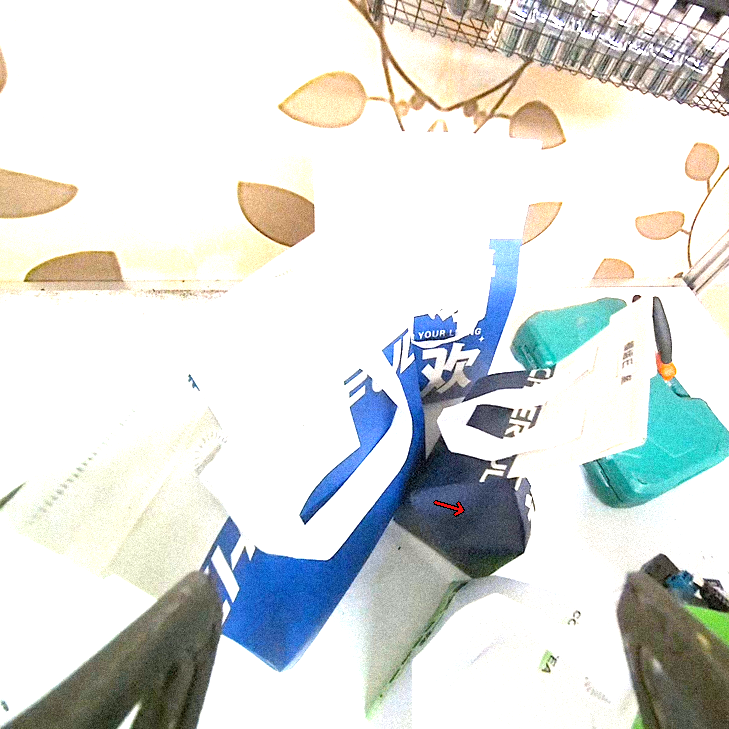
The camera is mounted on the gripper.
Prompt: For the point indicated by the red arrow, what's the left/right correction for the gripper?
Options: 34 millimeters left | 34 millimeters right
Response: 34 millimeters right

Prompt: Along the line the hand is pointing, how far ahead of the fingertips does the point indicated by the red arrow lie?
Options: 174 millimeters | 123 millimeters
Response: 174 millimeters

